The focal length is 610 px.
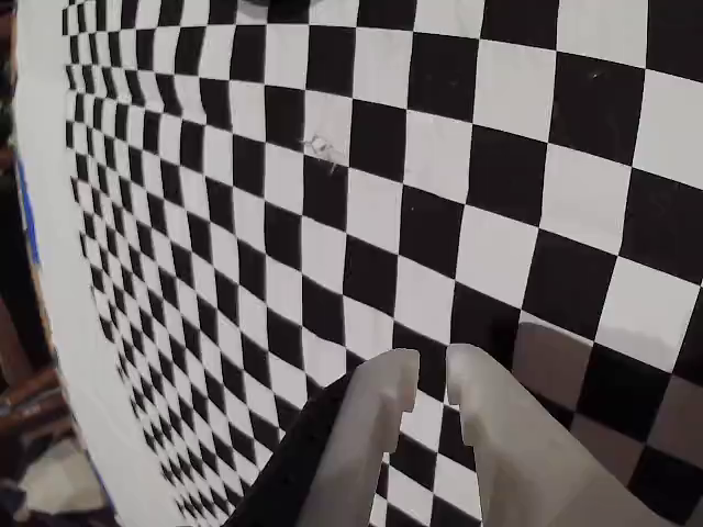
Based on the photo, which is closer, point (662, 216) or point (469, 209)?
point (662, 216)

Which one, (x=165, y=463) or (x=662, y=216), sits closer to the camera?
(x=662, y=216)

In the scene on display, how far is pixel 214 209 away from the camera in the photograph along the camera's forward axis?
0.742ft

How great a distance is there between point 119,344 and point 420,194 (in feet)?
1.021

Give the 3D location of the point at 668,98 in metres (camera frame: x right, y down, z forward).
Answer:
(0.053, -0.031, 0.101)

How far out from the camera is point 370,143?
15.9 centimetres

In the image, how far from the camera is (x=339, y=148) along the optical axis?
6.61 inches

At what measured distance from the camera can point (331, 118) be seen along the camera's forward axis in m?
0.167

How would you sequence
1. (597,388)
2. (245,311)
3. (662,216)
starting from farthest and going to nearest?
(245,311), (597,388), (662,216)

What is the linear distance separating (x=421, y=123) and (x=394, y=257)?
39mm

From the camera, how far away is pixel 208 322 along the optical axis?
0.259m

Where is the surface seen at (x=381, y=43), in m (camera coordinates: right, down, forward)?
(-0.004, -0.056, 0.147)

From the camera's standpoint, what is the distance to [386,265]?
168 millimetres

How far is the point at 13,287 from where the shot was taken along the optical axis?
0.712 metres

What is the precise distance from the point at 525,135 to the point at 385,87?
42mm

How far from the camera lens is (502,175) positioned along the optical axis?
0.134 m

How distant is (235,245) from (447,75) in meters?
0.119

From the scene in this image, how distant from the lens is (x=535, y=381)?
0.469 ft

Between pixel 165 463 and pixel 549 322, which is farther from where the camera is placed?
pixel 165 463

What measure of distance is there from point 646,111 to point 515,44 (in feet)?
0.108

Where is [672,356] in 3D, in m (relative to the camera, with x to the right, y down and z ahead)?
(0.059, 0.021, 0.115)

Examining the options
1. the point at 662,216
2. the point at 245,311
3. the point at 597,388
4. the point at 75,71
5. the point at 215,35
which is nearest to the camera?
the point at 662,216

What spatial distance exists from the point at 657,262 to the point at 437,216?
2.29 inches
